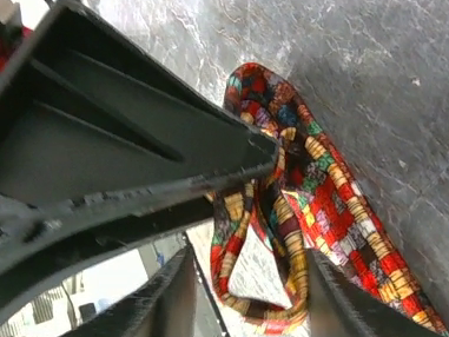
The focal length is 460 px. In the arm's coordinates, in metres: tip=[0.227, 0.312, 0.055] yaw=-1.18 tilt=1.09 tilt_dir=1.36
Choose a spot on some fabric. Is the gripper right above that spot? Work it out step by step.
Fabric: at (310, 205)
Going straight down, the gripper lands at: (280, 250)
Offset right in the picture ≈ -0.013 m, after correcting for the viewing angle (in raw pixels, the point is right of the landing spot)
Offset up in the picture ≈ 0.008 m
Picture right, in the arm's axes = (cos(yaw), sin(yaw)) = (cos(-1.18), sin(-1.18)) = (0.381, -0.925)
Picture up, in the arm's axes = (-sin(yaw), cos(yaw)) = (0.925, 0.381)
Move = offset right × picture right + offset up × picture up = -0.013 × (0.381, -0.925) + 0.008 × (0.925, 0.381) = (0.002, 0.015) m
Goal = tip + move = (0.227, 0.312) + (0.002, 0.015) = (0.229, 0.327) m
Distance to move = √(0.002² + 0.015²) = 0.015 m
Lined up (within 0.02 m)? 0.015 < 0.02, so yes
